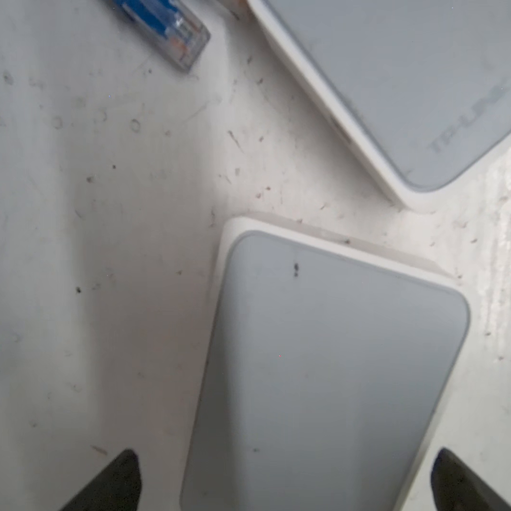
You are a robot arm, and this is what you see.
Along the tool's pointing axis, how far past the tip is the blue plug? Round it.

~5cm

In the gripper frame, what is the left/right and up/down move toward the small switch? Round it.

1cm right / 2cm up

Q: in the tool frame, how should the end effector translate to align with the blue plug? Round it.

3cm left / 11cm up

